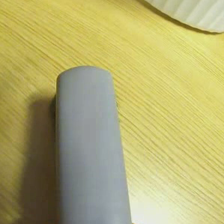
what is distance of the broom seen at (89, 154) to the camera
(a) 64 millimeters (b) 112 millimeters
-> b
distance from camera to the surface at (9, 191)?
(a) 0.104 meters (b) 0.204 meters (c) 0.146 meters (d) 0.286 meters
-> c
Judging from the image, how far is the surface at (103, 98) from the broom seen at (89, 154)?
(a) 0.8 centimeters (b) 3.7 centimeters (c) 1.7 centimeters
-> b
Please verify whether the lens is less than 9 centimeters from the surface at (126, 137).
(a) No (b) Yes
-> a
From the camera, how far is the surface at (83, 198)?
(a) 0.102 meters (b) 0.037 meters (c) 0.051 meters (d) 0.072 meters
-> a
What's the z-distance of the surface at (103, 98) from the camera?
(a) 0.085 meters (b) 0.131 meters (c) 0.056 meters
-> b
